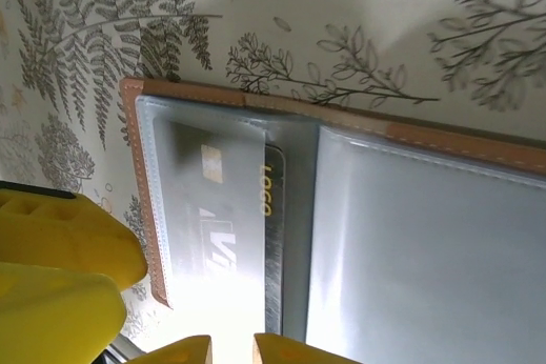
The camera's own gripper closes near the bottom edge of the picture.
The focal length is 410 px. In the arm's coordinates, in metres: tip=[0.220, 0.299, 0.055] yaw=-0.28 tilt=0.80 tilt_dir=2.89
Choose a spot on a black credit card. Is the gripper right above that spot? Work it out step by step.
Black credit card: at (273, 172)
Going straight down, the gripper lands at: (317, 286)
Gap right in the image ≈ -0.015 m
Gap up in the image ≈ 0.031 m
Image right, in the arm's axes = (cos(yaw), sin(yaw)) = (cos(-0.28), sin(-0.28)) = (0.961, -0.276)
Image up, in the arm's axes = (-sin(yaw), cos(yaw)) = (0.276, 0.961)
Move = gap right × image right + gap up × image up = -0.015 × (0.961, -0.276) + 0.031 × (0.276, 0.961) = (-0.006, 0.034) m
Goal = tip + move = (0.220, 0.299) + (-0.006, 0.034) = (0.214, 0.333) m
Length of the move = √((-0.006)² + 0.034²) = 0.035 m
Lined up (within 0.02 m)? 0.035 ≥ 0.02, so no
